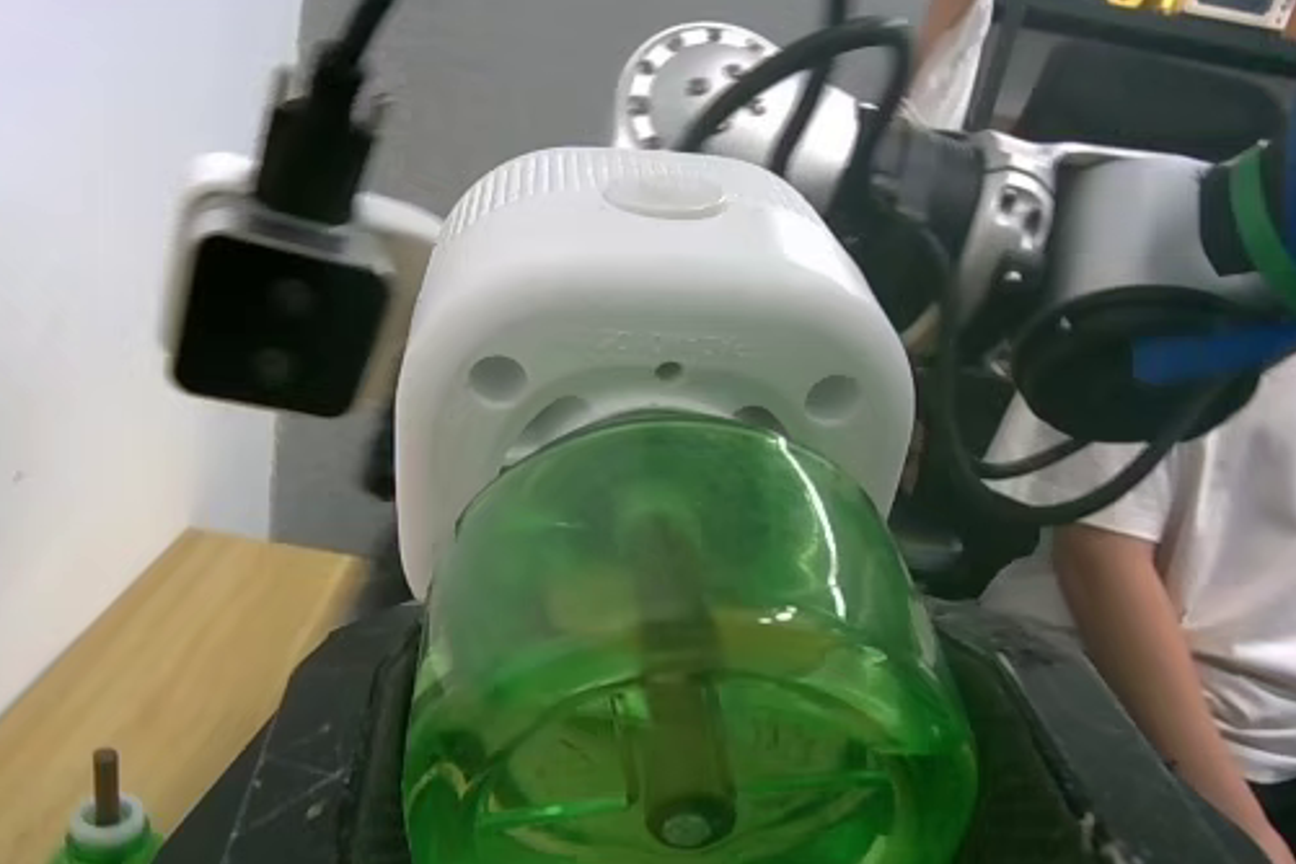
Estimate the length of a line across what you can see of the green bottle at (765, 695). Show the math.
Physical size ≈ 3.8 cm
Edges: (415, 695), (955, 695)
Apparent size = 955 − 415 = 540 px
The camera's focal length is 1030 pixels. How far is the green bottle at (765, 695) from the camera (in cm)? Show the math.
Depth = focal length × physical size / apparent size = 1030 × 3.8 / 540 = 7.2 cm
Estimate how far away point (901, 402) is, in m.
0.106
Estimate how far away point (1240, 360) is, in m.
0.273
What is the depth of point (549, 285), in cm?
9.8
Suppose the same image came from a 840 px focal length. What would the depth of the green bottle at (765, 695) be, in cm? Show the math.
Depth = focal length × physical size / apparent size = 840 × 3.8 / 540 = 5.9 cm
